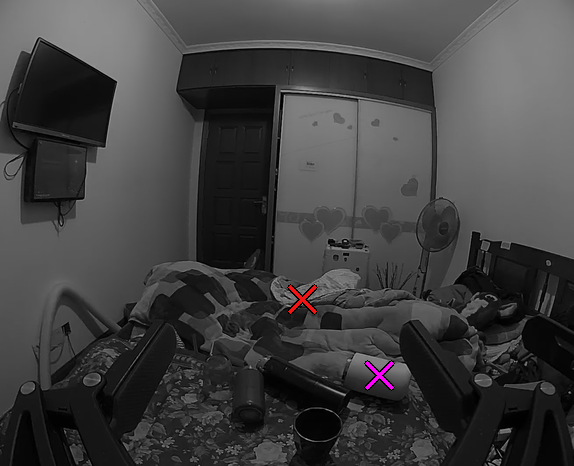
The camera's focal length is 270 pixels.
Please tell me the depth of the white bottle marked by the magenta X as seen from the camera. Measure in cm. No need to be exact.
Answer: About 46 cm
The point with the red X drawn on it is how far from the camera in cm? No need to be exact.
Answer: About 121 cm
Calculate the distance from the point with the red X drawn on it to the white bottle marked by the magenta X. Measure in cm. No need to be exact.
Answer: About 76 cm
